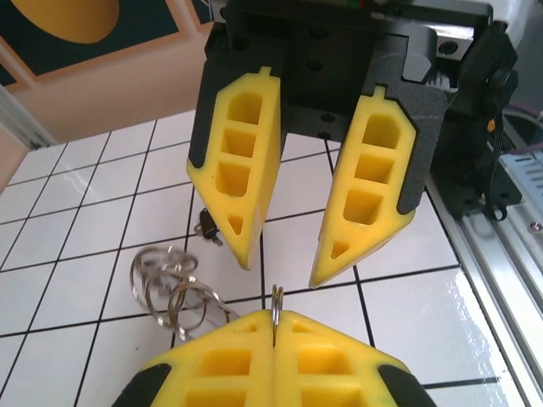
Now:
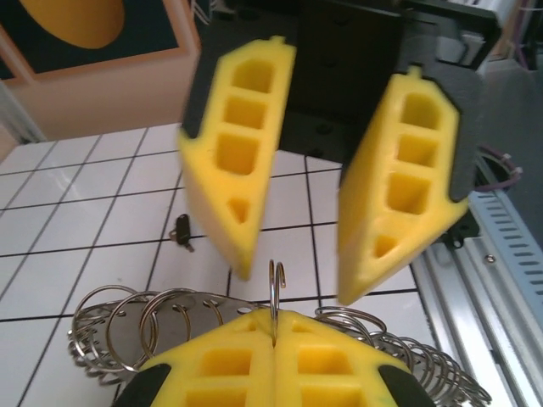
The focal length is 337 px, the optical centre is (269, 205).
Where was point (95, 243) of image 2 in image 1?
[121, 245]
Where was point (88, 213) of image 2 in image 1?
[110, 214]
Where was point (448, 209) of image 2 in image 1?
moved
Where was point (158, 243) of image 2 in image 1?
[184, 239]
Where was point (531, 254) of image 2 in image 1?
out of view
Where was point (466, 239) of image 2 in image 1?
[507, 208]
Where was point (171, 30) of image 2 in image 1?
[169, 14]
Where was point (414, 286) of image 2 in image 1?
[456, 261]
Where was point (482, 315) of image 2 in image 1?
[533, 287]
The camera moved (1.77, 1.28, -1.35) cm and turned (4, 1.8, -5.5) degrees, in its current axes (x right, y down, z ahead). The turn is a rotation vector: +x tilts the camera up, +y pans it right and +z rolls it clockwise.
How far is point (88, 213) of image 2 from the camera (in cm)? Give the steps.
In image 1: (110, 214)
Lens distortion: small
Corrected for the turn = (110, 214) rotated by (-4, -1.8, 5.5) degrees = (95, 222)
Parallax in y = 222 - 213 = 9 px, too small to triangulate
Depth by eye: about 50.7 cm
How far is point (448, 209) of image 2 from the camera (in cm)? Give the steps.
In image 1: it moved, so can't triangulate
Depth by eye: about 8.7 cm
